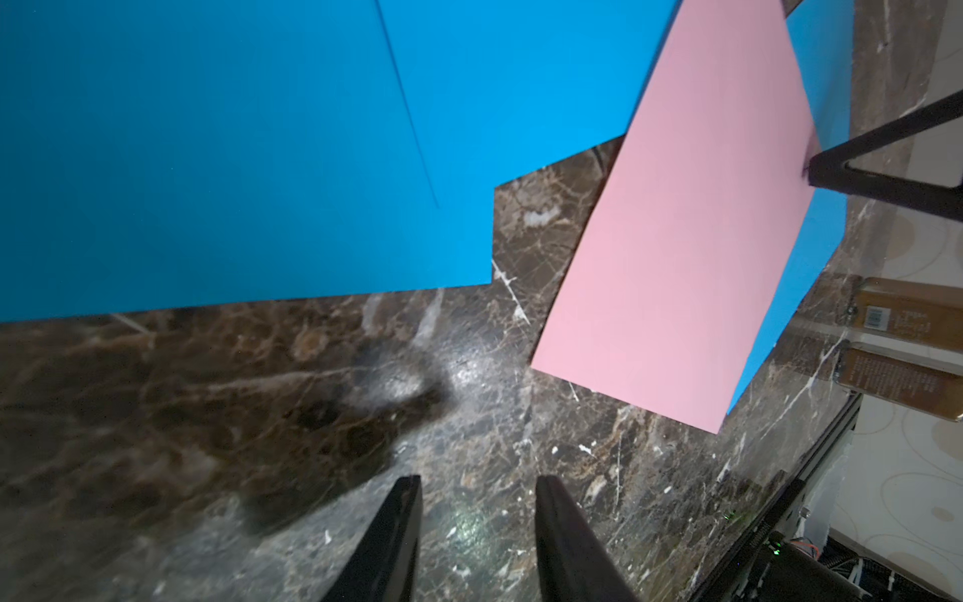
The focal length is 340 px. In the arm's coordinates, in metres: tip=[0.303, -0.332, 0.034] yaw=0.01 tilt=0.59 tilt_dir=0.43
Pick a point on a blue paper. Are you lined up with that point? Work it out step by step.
Blue paper: pixel (212, 168)
Where the gripper would land: (443, 447)
Gap right in the image ≈ -0.050 m
Gap up in the image ≈ 0.080 m
Image right, in the arm's axes = (cos(yaw), sin(yaw)) = (cos(0.01), sin(0.01)) = (1.000, 0.010)
Image up, in the arm's axes = (-sin(yaw), cos(yaw)) = (-0.010, 1.000)
Move = gap right * image right + gap up * image up = -0.050 * (1.000, 0.010) + 0.080 * (-0.010, 1.000) = (-0.051, 0.080) m
New position = tip + move = (0.303, -0.332) + (-0.051, 0.080) = (0.252, -0.252) m
Distance to move = sqrt((-0.051)^2 + 0.080^2) = 0.095 m
Lined up (within 0.02 m)? 0.095 >= 0.02, so no
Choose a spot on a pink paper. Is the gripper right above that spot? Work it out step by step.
Pink paper: pixel (670, 283)
Where the gripper would land: (443, 447)
Gap right in the image ≈ 0.119 m
Gap up in the image ≈ 0.041 m
Image right, in the arm's axes = (cos(yaw), sin(yaw)) = (cos(0.01), sin(0.01)) = (1.000, 0.010)
Image up, in the arm's axes = (-sin(yaw), cos(yaw)) = (-0.010, 1.000)
Move = gap right * image right + gap up * image up = 0.119 * (1.000, 0.010) + 0.041 * (-0.010, 1.000) = (0.119, 0.042) m
New position = tip + move = (0.303, -0.332) + (0.119, 0.042) = (0.422, -0.290) m
Distance to move = sqrt(0.119^2 + 0.042^2) = 0.126 m
Lined up (within 0.02 m)? 0.126 >= 0.02, so no
